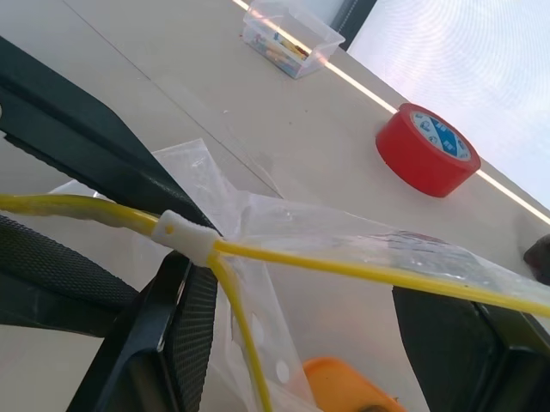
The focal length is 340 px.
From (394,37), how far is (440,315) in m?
0.778

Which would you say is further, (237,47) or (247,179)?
(237,47)

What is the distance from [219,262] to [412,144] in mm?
345

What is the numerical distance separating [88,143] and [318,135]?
311 mm

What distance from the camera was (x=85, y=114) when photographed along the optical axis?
0.206 ft

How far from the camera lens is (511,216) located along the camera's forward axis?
443 millimetres

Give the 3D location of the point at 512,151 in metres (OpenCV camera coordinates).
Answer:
(0.463, -0.106, 0.639)

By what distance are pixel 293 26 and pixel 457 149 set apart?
26.4 centimetres

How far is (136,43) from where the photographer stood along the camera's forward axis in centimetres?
31.2

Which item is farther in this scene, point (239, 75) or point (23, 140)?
point (239, 75)

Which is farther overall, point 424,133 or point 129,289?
point 424,133

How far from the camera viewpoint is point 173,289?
0.218 feet

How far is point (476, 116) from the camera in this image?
658 millimetres

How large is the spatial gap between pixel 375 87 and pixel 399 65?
0.825 feet

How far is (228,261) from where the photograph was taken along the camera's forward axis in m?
0.072

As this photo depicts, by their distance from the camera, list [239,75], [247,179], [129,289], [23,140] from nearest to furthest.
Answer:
[23,140] → [129,289] → [247,179] → [239,75]

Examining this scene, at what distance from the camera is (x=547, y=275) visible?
13.96 inches

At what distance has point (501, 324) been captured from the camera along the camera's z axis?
0.199 ft

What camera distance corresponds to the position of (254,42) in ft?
1.356

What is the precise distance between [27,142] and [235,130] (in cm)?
23.9

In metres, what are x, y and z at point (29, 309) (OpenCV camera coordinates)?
(-0.053, 0.023, 0.074)

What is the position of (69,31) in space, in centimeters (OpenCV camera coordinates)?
(-16.7, -14.7, 28.1)

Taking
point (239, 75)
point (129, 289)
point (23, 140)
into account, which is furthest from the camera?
point (239, 75)
